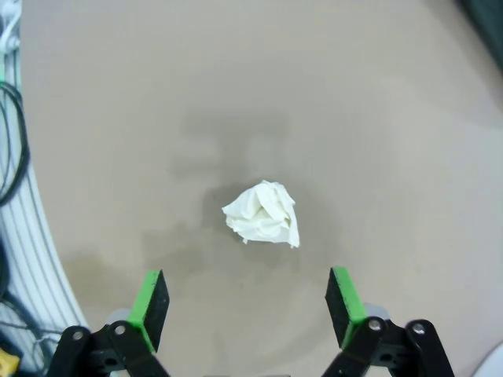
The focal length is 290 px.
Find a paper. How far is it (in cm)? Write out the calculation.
Position in the image: (261, 215)
Edge pixels: (225, 214), (294, 214)
Size in the image = 294 − 225 = 69 px
Physical size ≈ 4.9 cm
Distance from the camera = focal length × physical size / size in the image = 290 × 4.9 / 69 = 20.6 cm
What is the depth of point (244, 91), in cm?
21.0
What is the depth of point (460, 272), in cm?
23.9
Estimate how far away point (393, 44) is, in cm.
21.1
